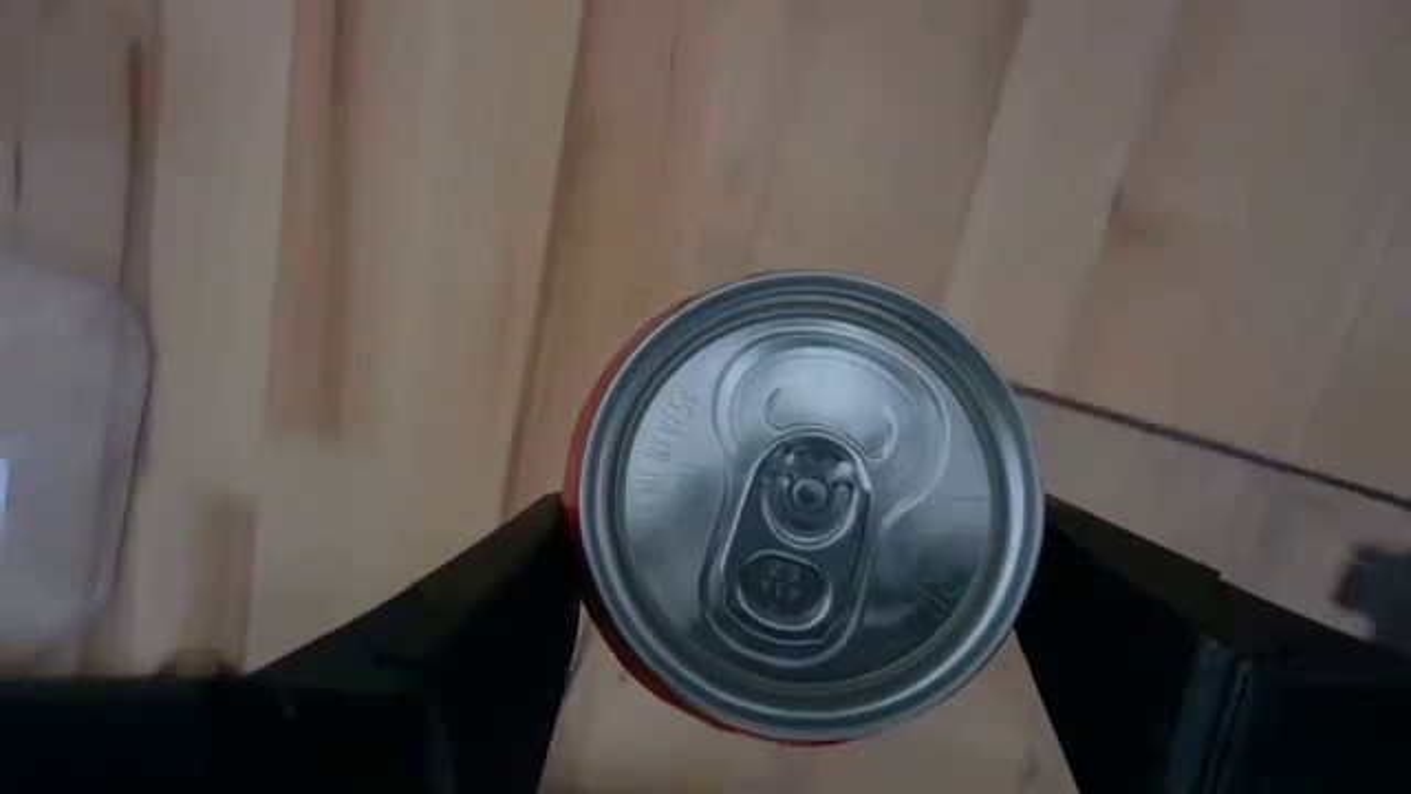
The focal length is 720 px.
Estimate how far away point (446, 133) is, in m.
0.242
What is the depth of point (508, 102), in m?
0.240
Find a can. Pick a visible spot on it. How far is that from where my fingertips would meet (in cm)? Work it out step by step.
Where the fingertips would meet: pixel (777, 528), depth ≈ 11.0 cm
Can: pixel (805, 495), depth ≈ 8.6 cm
Ahead = object depth − fingertip depth = 8.6 − 11.0 = -2.4 cm
Right of the fingertips ≈ 0.1 cm
Down from the fingertips ≈ -0.8 cm
Distance = √(ahead² + right² + down²) = √((-2.4)² + 0.1² + (-0.8)²) = 2.5 cm
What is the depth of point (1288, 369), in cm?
25.8
